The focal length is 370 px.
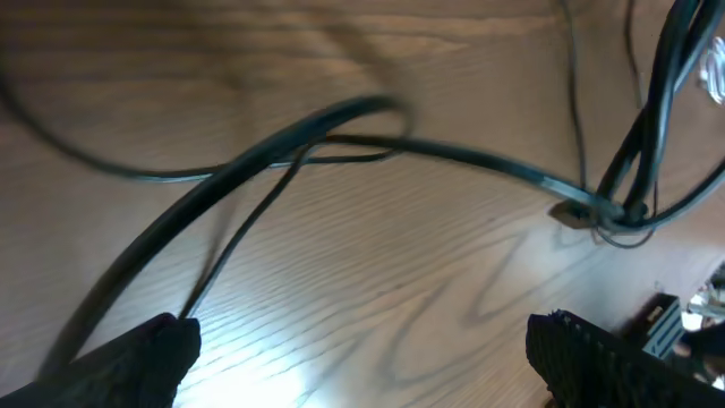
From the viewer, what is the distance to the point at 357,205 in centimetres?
26.0

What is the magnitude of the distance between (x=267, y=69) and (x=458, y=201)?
18.2cm

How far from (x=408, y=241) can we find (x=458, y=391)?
14.7cm

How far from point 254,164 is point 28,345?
0.14 meters

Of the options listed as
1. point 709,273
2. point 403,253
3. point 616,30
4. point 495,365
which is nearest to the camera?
point 403,253

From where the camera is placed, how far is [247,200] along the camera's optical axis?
0.22 m

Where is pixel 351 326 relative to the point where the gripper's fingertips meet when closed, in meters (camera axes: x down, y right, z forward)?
(0.053, -0.009, 0.166)

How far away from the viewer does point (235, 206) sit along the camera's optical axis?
0.22 metres

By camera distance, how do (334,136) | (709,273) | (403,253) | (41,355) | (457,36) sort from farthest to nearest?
(709,273), (457,36), (403,253), (334,136), (41,355)

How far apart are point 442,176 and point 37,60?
0.839 ft

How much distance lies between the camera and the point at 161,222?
19.7 cm

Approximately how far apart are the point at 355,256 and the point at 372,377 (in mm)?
93

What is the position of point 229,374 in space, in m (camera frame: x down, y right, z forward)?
(0.102, -0.081, 0.218)

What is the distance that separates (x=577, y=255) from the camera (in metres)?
0.41

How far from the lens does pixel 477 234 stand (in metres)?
0.33

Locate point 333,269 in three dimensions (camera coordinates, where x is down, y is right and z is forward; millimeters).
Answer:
(44, -22, 252)

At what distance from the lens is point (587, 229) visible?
0.42 m

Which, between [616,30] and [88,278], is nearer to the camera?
[88,278]

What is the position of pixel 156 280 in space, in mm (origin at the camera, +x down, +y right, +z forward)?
(41, -113, 197)

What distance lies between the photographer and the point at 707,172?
0.60m

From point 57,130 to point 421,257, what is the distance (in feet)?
0.78

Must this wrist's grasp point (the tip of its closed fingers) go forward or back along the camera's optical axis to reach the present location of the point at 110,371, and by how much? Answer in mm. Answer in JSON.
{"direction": "back", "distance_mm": 30}

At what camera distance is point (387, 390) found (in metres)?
0.28

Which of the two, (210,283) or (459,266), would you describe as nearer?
(210,283)

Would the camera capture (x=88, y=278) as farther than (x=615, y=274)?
No

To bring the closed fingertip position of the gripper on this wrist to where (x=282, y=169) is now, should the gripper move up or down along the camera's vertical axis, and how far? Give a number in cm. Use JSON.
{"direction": "up", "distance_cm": 5.6}

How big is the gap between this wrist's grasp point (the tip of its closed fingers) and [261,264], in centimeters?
14.5
